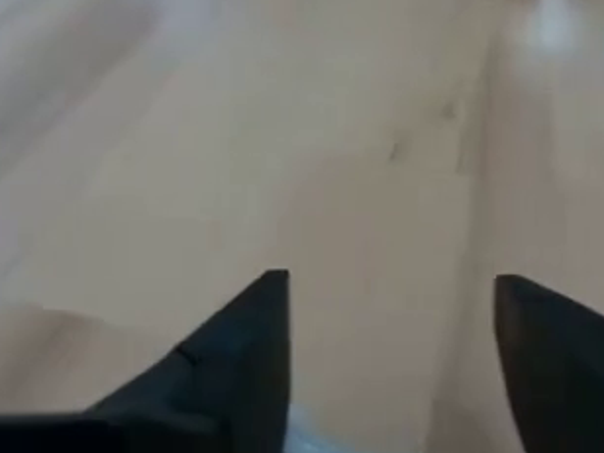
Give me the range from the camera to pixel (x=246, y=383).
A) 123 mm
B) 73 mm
B)
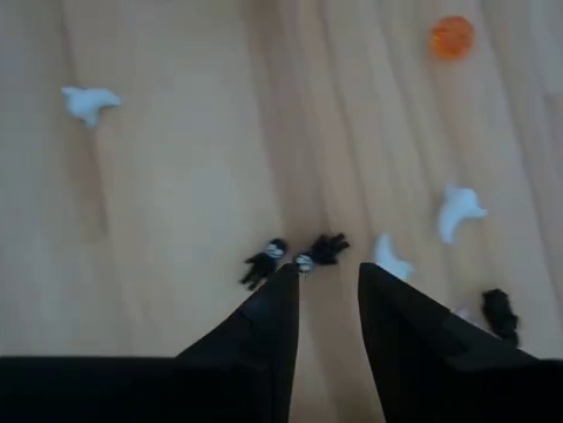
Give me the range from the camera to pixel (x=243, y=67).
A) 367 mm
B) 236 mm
B)
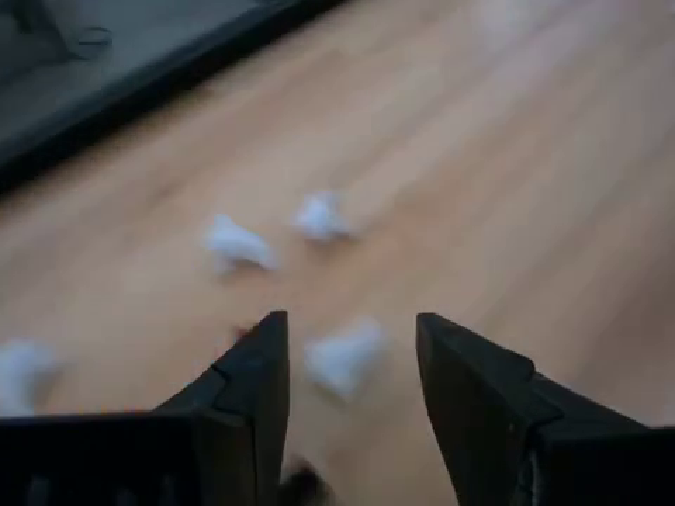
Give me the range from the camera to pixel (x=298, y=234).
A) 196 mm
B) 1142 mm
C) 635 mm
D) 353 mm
A)
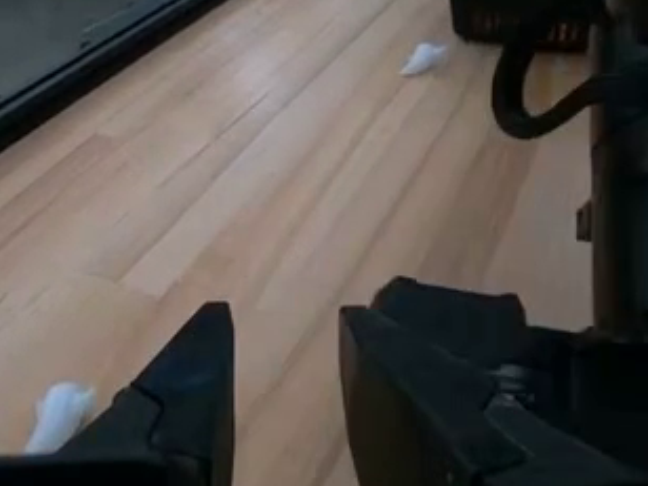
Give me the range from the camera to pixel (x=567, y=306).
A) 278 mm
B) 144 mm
A)
